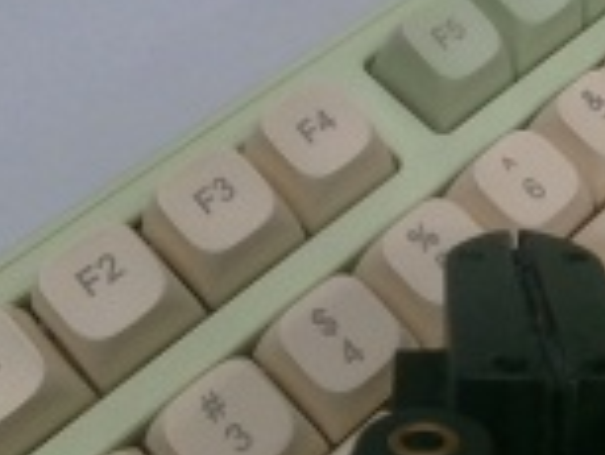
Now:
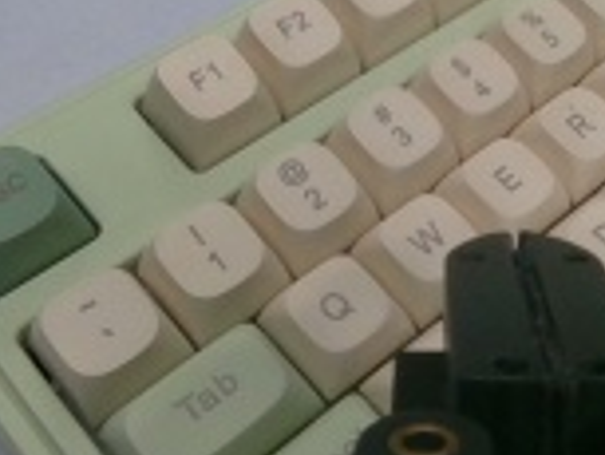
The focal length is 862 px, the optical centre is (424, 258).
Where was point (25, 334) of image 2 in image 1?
out of view
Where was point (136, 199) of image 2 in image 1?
out of view
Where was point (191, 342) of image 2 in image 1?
out of view
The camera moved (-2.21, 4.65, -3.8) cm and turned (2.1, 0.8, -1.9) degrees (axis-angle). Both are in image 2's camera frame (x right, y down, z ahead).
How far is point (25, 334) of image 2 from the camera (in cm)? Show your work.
Match in image 1: out of view, so can't triangulate
Depth ≈ 13.0 cm
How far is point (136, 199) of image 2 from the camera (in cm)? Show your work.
Match in image 1: out of view, so can't triangulate
Depth ≈ 14.2 cm
